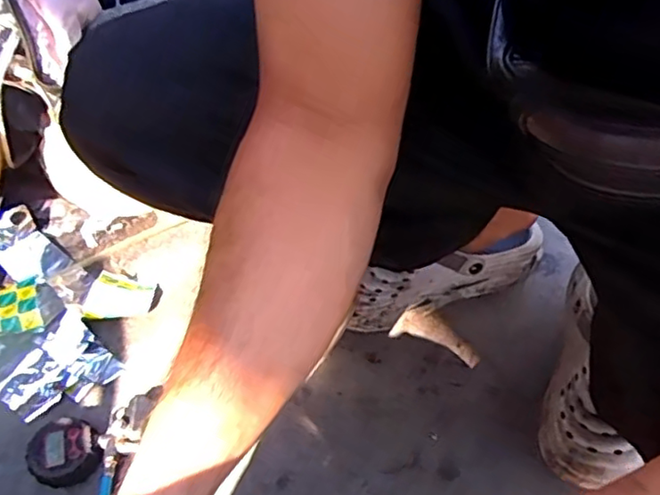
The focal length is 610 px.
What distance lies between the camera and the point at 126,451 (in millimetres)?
632

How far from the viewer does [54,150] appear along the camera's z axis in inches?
35.39

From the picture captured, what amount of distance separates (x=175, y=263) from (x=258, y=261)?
0.48m

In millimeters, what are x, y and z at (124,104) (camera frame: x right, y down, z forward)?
(-150, -102, 461)

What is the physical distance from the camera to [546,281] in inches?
31.02

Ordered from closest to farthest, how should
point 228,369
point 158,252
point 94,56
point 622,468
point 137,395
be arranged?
point 228,369, point 94,56, point 622,468, point 137,395, point 158,252

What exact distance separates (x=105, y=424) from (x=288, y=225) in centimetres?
43.2

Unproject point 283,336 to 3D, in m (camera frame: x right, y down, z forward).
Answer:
(-0.027, 0.053, 0.357)

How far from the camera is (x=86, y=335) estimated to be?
737 mm

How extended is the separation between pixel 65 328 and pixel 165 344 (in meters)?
0.12

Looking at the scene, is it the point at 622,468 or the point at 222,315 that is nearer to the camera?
the point at 222,315

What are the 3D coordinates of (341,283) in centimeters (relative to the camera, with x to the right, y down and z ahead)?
(0.7, 2.3, 37.4)

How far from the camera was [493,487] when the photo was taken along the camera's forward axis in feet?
2.00

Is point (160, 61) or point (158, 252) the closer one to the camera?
point (160, 61)

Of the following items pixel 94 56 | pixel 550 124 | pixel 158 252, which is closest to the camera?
pixel 550 124

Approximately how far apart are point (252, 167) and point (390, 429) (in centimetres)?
39.2

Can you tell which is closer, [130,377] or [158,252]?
[130,377]

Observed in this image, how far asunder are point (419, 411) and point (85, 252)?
1.655 ft

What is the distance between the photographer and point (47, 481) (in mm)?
604

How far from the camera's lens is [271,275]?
0.36 metres

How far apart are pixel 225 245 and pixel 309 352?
0.08 metres

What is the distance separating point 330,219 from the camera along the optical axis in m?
0.37

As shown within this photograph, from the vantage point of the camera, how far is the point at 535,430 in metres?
0.67
